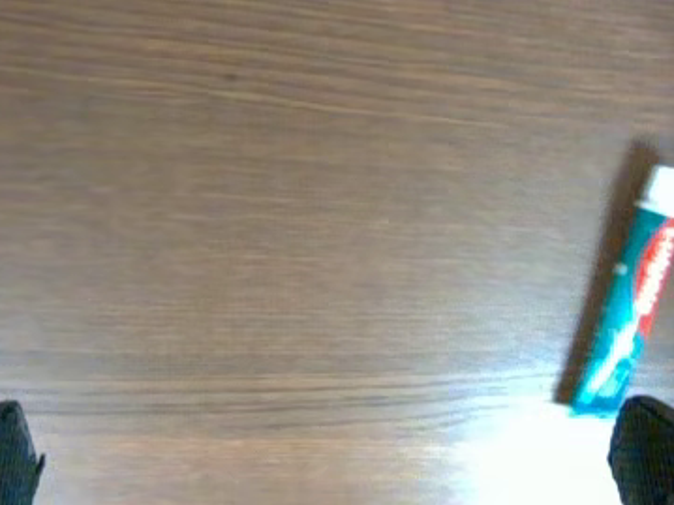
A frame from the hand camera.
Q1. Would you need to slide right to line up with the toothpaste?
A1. Yes.

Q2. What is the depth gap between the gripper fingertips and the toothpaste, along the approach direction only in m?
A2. 0.199 m.

